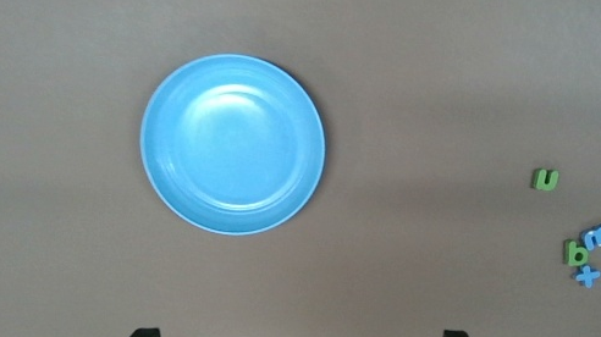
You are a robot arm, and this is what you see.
How wide does the blue plate measure in mm?
200 millimetres.
If I'm looking through this camera, how far away is the blue plate in mm?
533 millimetres.
the depth at the blue plus-shaped letter in mm?
579 millimetres.
Based on this photo, what's the distance between the blue plate located at x=231, y=136 and the blue plus-shaped letter located at x=589, y=274 in mm?
463 millimetres.
